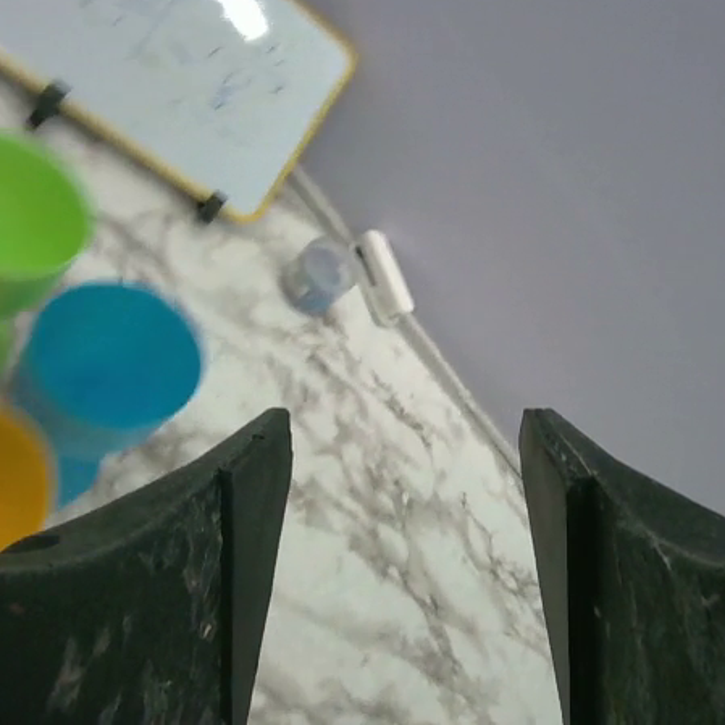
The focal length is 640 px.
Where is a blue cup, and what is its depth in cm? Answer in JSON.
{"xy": [112, 360], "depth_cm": 37.0}
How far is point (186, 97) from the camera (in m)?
0.558
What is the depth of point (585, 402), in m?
0.703
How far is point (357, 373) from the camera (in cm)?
64.5
